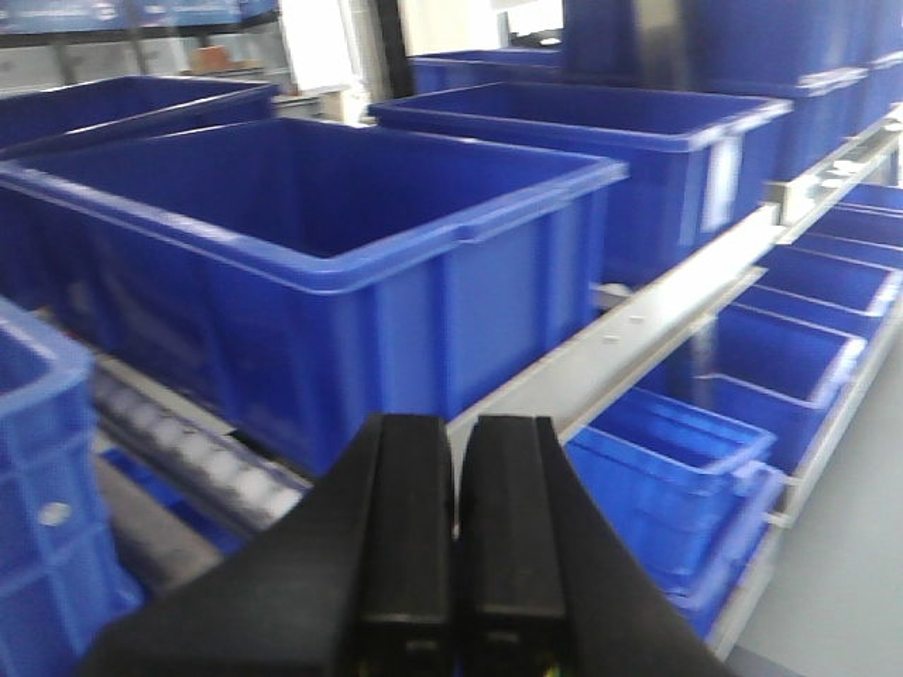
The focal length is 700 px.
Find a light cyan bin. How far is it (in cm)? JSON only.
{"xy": [312, 275], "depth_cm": 39.3}
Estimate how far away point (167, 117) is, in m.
0.84
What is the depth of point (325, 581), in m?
0.07
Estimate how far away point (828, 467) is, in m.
1.61
